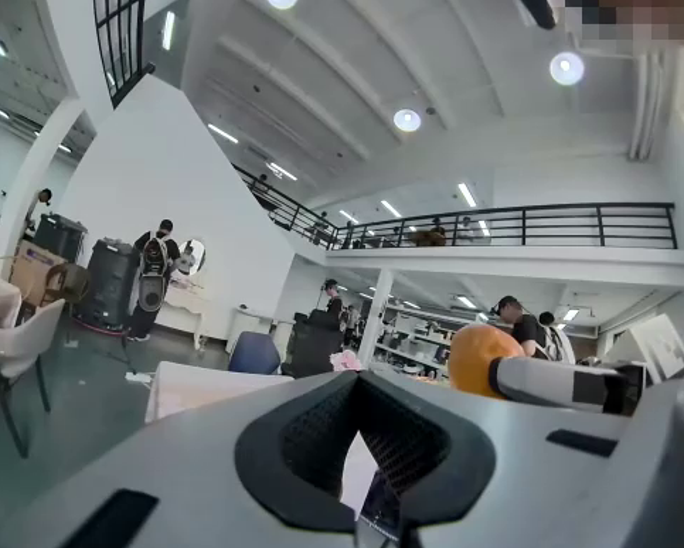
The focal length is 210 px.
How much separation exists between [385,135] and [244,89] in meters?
4.198

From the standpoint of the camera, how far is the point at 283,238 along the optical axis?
3.890 m

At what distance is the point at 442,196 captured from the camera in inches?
243.68

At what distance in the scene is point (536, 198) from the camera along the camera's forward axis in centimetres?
282.2

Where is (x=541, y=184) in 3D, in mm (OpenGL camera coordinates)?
(3591, 1605, -2794)

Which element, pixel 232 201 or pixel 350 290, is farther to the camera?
pixel 350 290

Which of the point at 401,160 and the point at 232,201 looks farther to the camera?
the point at 401,160

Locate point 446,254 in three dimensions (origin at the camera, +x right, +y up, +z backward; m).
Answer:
(1.839, 0.346, -3.501)

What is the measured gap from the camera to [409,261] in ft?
13.632

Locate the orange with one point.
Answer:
(483,356)

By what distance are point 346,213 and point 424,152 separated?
181.01 inches

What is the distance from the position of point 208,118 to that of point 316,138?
3890 mm

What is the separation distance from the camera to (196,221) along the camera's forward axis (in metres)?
2.839

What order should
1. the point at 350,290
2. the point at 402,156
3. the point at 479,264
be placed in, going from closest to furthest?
1. the point at 479,264
2. the point at 402,156
3. the point at 350,290

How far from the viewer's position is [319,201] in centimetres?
813.0

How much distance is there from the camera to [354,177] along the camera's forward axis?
6.783 m

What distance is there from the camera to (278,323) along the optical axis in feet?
12.753

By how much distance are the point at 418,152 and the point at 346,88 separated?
8.156 feet
